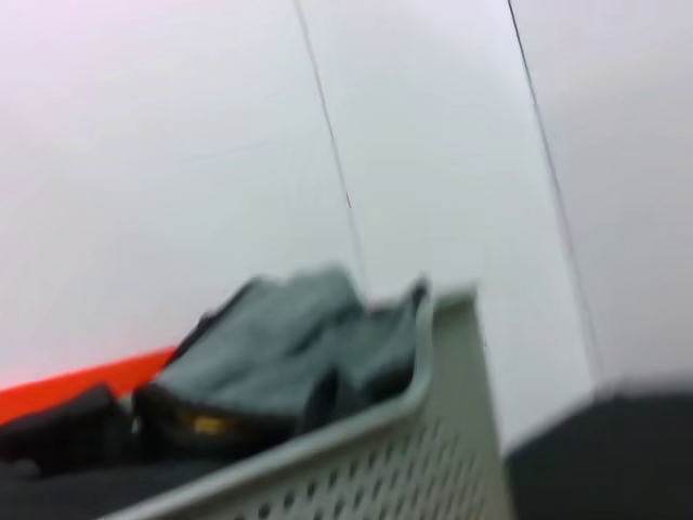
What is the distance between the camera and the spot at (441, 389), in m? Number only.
0.283
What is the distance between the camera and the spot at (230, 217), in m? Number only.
0.528
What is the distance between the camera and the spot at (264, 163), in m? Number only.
0.559
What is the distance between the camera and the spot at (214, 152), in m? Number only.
0.530
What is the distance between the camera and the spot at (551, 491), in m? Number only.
0.548
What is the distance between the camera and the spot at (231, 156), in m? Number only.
0.539
